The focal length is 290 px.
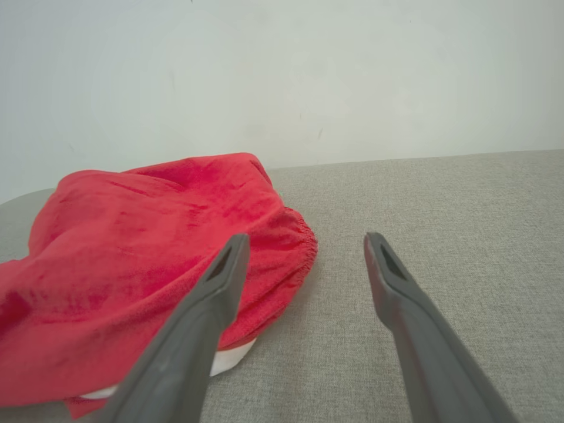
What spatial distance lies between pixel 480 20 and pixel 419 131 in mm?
171

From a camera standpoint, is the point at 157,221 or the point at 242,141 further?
the point at 242,141

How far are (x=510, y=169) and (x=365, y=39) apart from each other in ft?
0.955

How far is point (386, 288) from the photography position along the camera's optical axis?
79mm

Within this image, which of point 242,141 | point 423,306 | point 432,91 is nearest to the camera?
point 423,306

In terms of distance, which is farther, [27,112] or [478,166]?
[27,112]

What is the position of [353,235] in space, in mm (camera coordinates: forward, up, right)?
(236, -20, 60)

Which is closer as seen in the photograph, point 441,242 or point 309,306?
point 309,306

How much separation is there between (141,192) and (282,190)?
156 millimetres

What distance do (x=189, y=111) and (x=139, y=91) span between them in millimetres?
97

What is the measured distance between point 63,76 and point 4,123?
220 millimetres

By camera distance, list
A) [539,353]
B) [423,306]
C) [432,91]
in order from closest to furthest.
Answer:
[423,306] → [539,353] → [432,91]

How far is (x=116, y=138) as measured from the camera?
0.643 meters

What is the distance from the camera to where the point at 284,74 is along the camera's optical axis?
500 millimetres

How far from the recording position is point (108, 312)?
0.522ft

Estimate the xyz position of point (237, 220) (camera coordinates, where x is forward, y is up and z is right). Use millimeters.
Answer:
(185, -6, -27)

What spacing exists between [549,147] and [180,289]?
596 mm

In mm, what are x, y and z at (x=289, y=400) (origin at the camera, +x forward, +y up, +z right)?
(142, -98, 4)

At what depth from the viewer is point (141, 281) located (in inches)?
6.34

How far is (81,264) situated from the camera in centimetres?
16.3

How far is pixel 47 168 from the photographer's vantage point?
72.7cm

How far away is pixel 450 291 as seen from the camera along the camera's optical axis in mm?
170

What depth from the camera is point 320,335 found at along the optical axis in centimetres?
16.7
